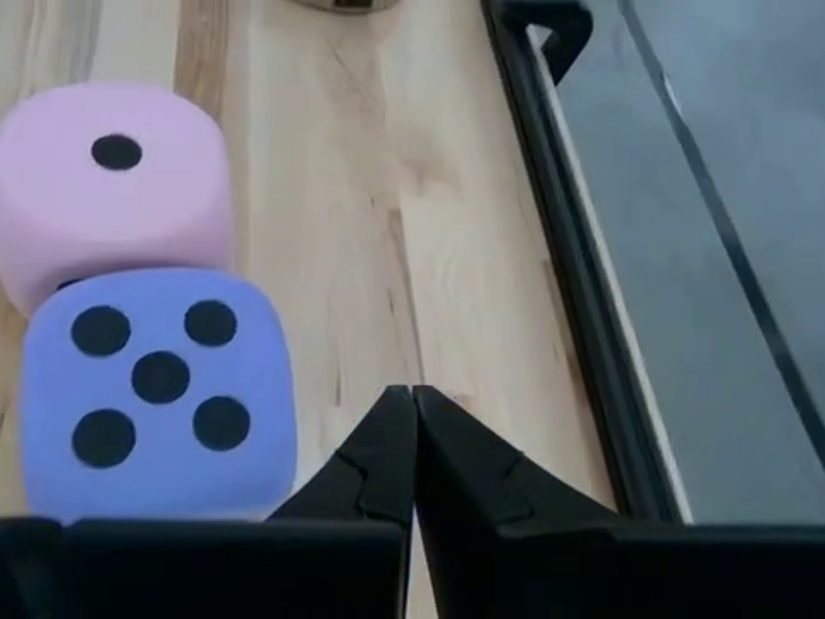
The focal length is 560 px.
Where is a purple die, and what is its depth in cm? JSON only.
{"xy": [160, 396], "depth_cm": 16.5}
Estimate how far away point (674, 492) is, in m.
0.28
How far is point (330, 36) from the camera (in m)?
0.38
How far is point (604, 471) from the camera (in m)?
0.29
